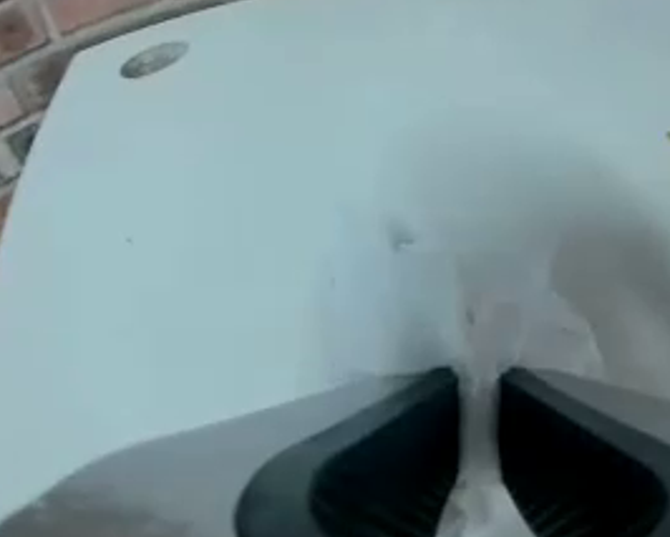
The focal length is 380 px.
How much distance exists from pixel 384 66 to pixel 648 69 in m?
0.203

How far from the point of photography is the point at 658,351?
10.6 centimetres

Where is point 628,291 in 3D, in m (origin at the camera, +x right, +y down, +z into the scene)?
(0.110, 0.014, 0.120)

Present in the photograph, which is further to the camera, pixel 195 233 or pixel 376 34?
pixel 376 34

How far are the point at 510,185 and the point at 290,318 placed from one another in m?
0.111

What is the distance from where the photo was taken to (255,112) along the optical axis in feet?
0.729

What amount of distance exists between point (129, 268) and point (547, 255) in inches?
6.99

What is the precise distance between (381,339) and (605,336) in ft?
0.265

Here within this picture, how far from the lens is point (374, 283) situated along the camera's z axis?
15.0cm

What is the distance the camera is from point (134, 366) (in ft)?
0.487

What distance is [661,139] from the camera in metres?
0.153

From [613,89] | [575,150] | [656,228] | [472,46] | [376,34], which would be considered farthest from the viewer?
[376,34]

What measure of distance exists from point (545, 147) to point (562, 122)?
2.8cm

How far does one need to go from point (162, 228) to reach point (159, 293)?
35 mm

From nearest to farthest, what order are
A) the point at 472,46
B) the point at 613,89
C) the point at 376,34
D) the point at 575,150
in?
the point at 575,150
the point at 613,89
the point at 472,46
the point at 376,34

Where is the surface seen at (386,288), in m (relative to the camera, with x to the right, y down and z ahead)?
(0.019, 0.008, 0.148)

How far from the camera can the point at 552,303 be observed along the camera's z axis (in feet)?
0.415

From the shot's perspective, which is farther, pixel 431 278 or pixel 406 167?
pixel 406 167

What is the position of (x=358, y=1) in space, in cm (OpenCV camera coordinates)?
(0.8, -24.5, 30.5)

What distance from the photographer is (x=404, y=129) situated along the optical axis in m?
0.192

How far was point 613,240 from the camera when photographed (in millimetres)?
132

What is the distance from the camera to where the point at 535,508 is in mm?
92

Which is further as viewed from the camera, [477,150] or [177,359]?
[477,150]
